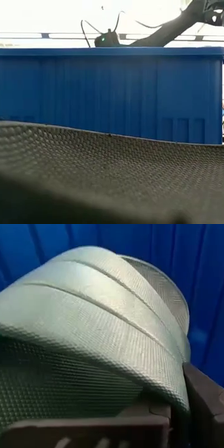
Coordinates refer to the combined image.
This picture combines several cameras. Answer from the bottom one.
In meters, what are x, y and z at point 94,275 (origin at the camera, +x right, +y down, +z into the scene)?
(-0.007, -0.025, 0.093)

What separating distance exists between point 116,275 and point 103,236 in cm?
15.9

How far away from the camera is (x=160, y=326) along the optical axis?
0.305ft

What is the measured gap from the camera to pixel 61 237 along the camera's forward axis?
215 mm

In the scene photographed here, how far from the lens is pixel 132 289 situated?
97mm

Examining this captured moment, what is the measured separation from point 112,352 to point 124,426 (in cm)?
3.7

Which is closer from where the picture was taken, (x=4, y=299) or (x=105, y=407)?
(x=4, y=299)

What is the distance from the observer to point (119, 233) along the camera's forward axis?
0.24 meters

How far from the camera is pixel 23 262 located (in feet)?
0.69

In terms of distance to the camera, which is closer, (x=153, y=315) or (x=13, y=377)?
(x=153, y=315)

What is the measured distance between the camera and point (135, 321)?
0.277 ft

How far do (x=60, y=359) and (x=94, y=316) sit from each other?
6.3cm

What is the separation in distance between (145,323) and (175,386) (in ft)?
0.09

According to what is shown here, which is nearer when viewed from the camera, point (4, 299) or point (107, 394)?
point (4, 299)

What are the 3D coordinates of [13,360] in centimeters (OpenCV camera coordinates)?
(-4.9, 1.3, 12.5)

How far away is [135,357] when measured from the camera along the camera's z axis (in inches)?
2.87

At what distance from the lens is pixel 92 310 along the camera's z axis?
0.263 feet
